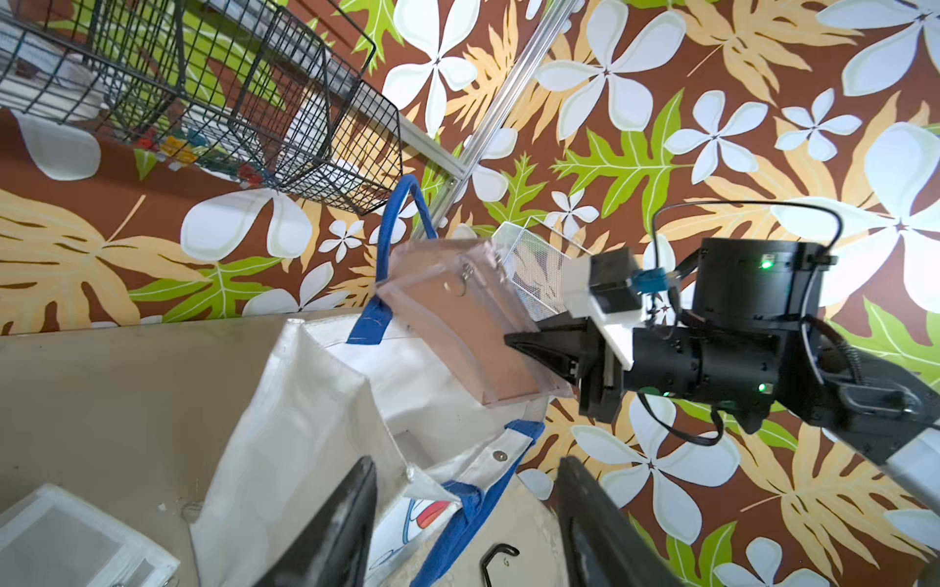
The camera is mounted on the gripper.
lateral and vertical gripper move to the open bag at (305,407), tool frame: 12.3 centimetres left and 9.9 centimetres down.
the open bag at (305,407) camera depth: 24.9 centimetres.
